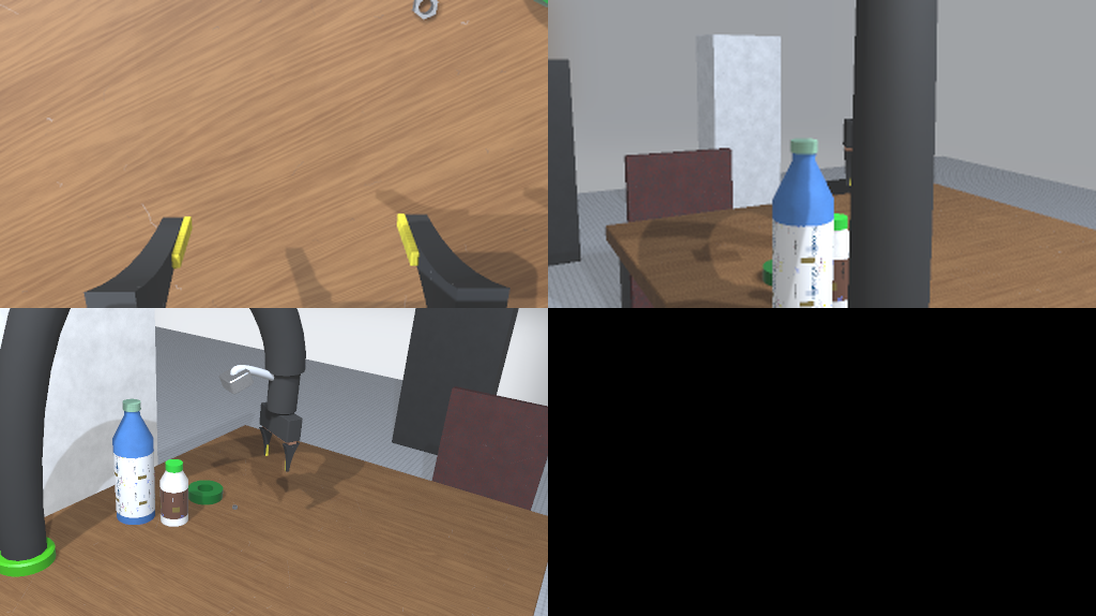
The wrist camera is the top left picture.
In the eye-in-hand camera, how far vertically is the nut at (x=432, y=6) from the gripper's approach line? It's 4.5 cm up.
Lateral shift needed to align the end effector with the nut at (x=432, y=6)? Approximately 6.3 cm right.
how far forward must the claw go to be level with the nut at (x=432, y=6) Close to 11.5 cm.
